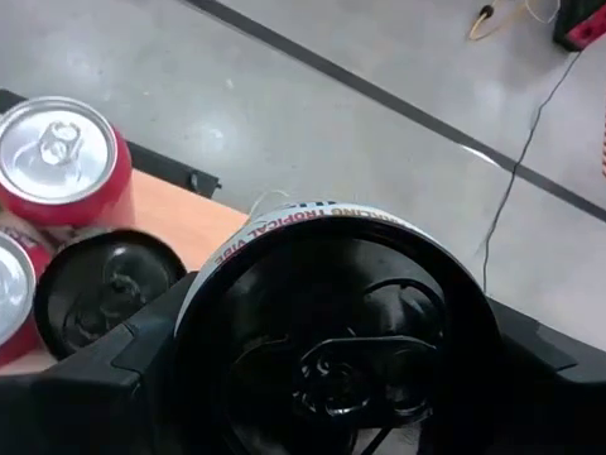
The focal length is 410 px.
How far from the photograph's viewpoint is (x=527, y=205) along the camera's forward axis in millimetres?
1855

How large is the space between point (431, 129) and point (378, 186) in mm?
415

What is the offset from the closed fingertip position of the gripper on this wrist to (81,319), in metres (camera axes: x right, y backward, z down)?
(-0.086, -0.034, 0.015)

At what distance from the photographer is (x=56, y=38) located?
1376 mm

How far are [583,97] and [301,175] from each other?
173.5 centimetres

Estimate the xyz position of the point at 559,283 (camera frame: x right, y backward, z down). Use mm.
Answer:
(1100, -1786, 240)

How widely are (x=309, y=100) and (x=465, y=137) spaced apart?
0.737 m

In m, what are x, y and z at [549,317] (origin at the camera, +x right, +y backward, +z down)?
(1.014, -1.714, 0.371)

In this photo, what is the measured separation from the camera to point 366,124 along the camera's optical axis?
1.688 m

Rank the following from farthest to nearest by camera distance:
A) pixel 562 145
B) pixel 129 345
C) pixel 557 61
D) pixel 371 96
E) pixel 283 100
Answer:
1. pixel 557 61
2. pixel 562 145
3. pixel 371 96
4. pixel 283 100
5. pixel 129 345

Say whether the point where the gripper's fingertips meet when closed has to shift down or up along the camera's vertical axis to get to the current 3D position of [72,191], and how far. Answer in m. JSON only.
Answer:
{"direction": "up", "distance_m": 0.034}

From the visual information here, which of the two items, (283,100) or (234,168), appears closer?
(234,168)

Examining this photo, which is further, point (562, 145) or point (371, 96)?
point (562, 145)

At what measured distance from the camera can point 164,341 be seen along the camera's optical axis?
6.9 centimetres

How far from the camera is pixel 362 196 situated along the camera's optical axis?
62.32 inches

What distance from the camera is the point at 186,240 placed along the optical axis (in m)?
0.324

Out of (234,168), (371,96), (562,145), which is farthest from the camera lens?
(562,145)

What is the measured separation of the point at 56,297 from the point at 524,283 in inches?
74.03

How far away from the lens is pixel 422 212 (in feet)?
5.412

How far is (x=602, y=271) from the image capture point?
1.892 m

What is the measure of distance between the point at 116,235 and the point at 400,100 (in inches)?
70.60

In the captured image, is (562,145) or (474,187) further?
(562,145)

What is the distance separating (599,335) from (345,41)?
1.666 metres

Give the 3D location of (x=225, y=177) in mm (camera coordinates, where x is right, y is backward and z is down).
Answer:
(-271, -1421, -174)

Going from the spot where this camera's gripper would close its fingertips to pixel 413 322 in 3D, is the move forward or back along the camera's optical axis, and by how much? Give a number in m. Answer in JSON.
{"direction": "back", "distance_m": 0.037}

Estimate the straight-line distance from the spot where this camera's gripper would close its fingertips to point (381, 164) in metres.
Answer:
1.598

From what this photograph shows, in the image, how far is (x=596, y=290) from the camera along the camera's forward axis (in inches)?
72.68
